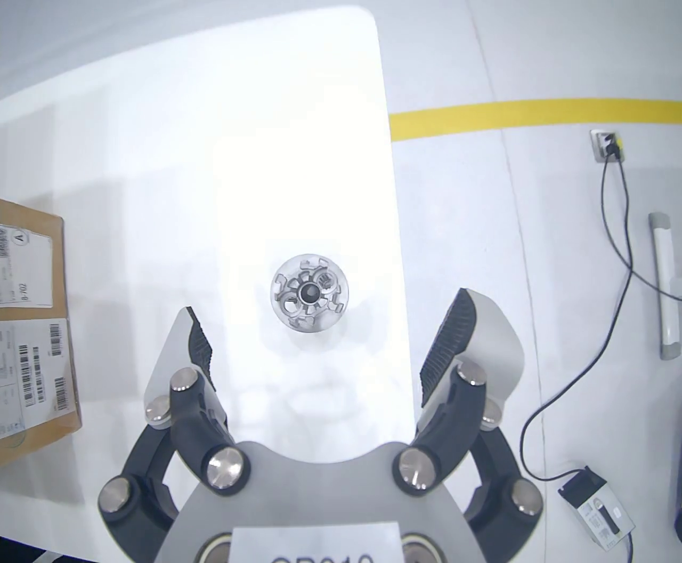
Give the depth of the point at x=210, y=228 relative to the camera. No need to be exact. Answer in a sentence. The distance from the camera to the point at x=210, y=228 is 10 inches.
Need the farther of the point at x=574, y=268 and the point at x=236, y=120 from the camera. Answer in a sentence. For the point at x=574, y=268 versus the point at x=236, y=120, the deeper object is the point at x=574, y=268.
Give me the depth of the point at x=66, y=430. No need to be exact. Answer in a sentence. The depth of the point at x=66, y=430 is 10 inches.
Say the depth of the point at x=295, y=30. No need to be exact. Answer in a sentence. Relative to the camera, the point at x=295, y=30 sits at a depth of 10 inches.
